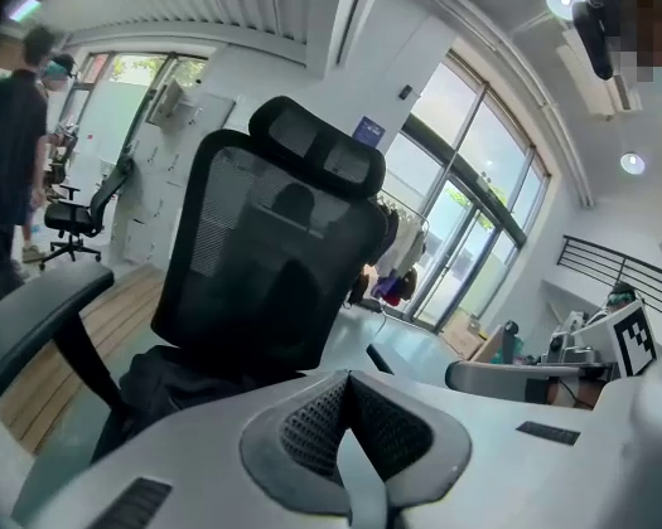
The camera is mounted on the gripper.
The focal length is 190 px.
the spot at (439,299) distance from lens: 307 cm
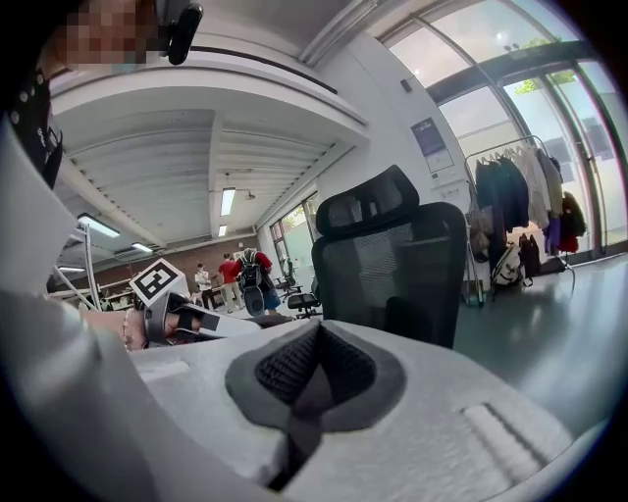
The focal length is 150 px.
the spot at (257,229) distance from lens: 478 cm
